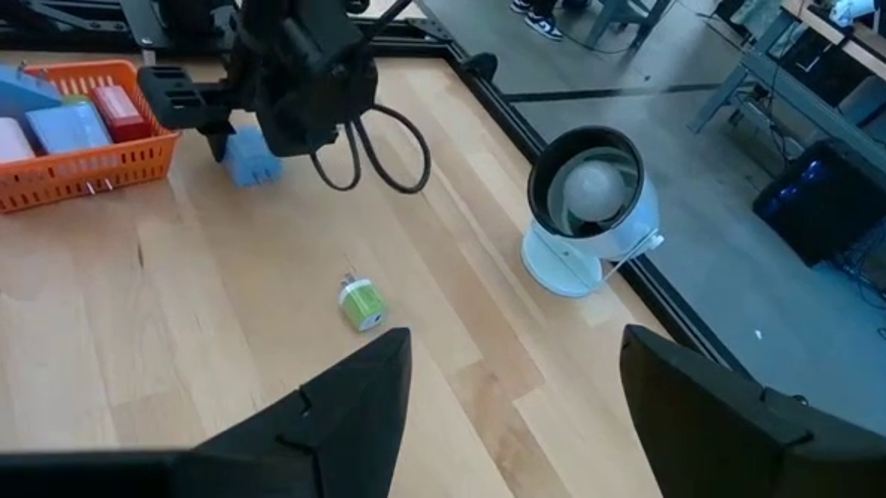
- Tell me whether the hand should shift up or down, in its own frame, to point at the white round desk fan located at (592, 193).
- down
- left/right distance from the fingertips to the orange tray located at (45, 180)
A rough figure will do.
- 35 cm left
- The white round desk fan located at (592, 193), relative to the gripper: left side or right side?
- right
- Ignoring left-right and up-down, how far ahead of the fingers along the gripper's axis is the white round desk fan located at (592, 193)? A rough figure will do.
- 36 cm
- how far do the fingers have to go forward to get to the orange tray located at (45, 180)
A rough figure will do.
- 28 cm
